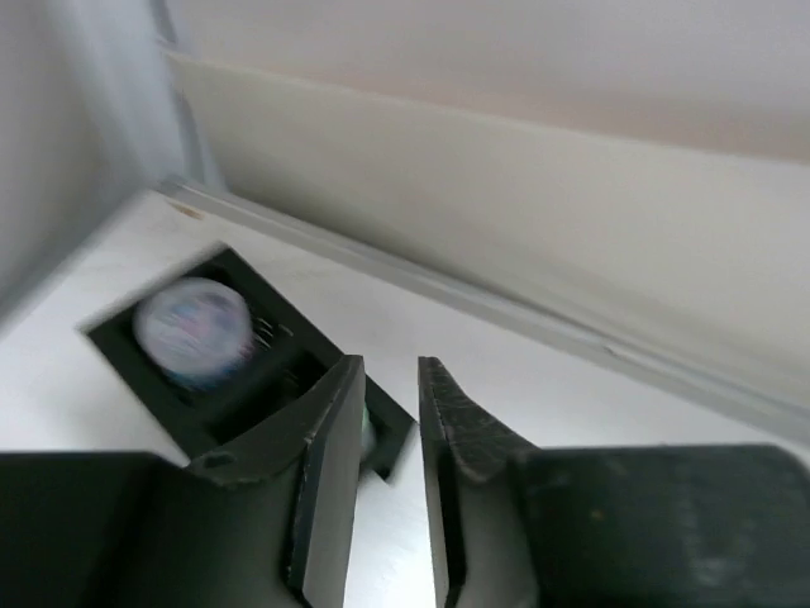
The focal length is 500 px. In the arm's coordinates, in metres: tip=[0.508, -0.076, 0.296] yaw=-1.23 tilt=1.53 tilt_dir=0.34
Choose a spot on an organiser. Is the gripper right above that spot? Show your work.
Organiser: pixel (152, 380)
Going straight down, the gripper lands at: (339, 550)
Gap right in the picture: about -0.121 m
Gap up in the picture: about 0.063 m
Picture right, in the arm's axes = (cos(yaw), sin(yaw)) = (cos(-1.23), sin(-1.23)) = (0.334, -0.942)
Picture up, in the arm's axes = (-sin(yaw), cos(yaw)) = (0.942, 0.334)
Move = gap right * picture right + gap up * picture up = -0.121 * (0.334, -0.942) + 0.063 * (0.942, 0.334) = (0.019, 0.135) m
Goal = tip + move = (0.508, -0.076) + (0.019, 0.135) = (0.527, 0.059) m
Length of the move = sqrt(0.019^2 + 0.135^2) = 0.136 m
Lined up (within 0.02 m)? 0.136 >= 0.02, so no
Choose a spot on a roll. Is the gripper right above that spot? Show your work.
Roll: pixel (190, 332)
Going straight down, the gripper lands at: (339, 550)
Gap right in the picture: about -0.105 m
Gap up in the picture: about 0.091 m
Picture right, in the arm's axes = (cos(yaw), sin(yaw)) = (cos(-1.23), sin(-1.23)) = (0.334, -0.942)
Picture up, in the arm's axes = (-sin(yaw), cos(yaw)) = (0.942, 0.334)
Move = gap right * picture right + gap up * picture up = -0.105 * (0.334, -0.942) + 0.091 * (0.942, 0.334) = (0.051, 0.129) m
Goal = tip + move = (0.508, -0.076) + (0.051, 0.129) = (0.559, 0.053) m
Length of the move = sqrt(0.051^2 + 0.129^2) = 0.139 m
Lined up (within 0.02 m)? 0.139 >= 0.02, so no
